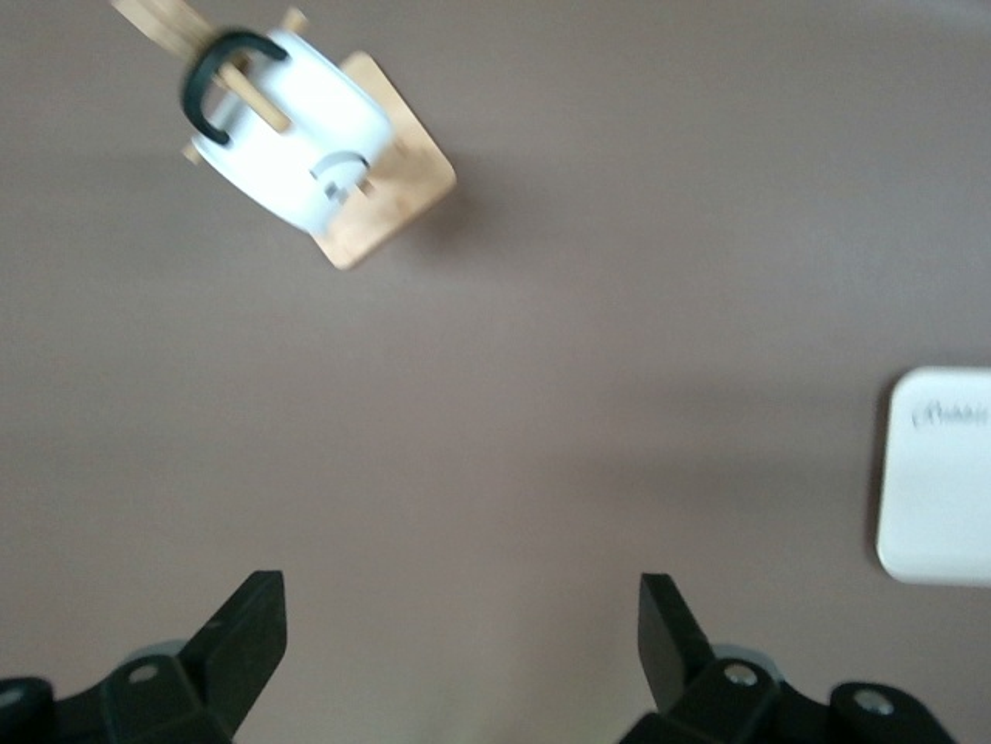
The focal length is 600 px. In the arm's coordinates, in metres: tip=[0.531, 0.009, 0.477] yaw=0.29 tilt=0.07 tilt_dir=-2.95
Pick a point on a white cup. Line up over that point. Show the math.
White cup: at (301, 171)
Going straight down, the gripper lands at: (523, 399)
Offset right in the image ≈ -0.118 m
Offset up in the image ≈ 0.171 m
Image right, in the arm's axes = (cos(yaw), sin(yaw)) = (cos(0.29), sin(0.29)) = (0.958, 0.286)
Image up, in the arm's axes = (-sin(yaw), cos(yaw)) = (-0.286, 0.958)
Move = offset right × image right + offset up × image up = -0.118 × (0.958, 0.286) + 0.171 × (-0.286, 0.958) = (-0.162, 0.130) m
Target = tip + move = (0.531, 0.009) + (-0.162, 0.130) = (0.369, 0.139) m
Distance to move = √((-0.162)² + 0.130²) = 0.208 m
Lined up already (within 0.02 m)? 0.208 ≥ 0.02, so no
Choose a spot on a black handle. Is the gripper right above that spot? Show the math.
Black handle: at (236, 39)
Going straight down, the gripper lands at: (523, 399)
Offset right in the image ≈ -0.133 m
Offset up in the image ≈ 0.229 m
Image right, in the arm's axes = (cos(yaw), sin(yaw)) = (cos(0.29), sin(0.29)) = (0.958, 0.286)
Image up, in the arm's axes = (-sin(yaw), cos(yaw)) = (-0.286, 0.958)
Move = offset right × image right + offset up × image up = -0.133 × (0.958, 0.286) + 0.229 × (-0.286, 0.958) = (-0.193, 0.181) m
Target = tip + move = (0.531, 0.009) + (-0.193, 0.181) = (0.338, 0.190) m
Distance to move = √((-0.193)² + 0.181²) = 0.265 m
Lined up (within 0.02 m)? 0.265 ≥ 0.02, so no
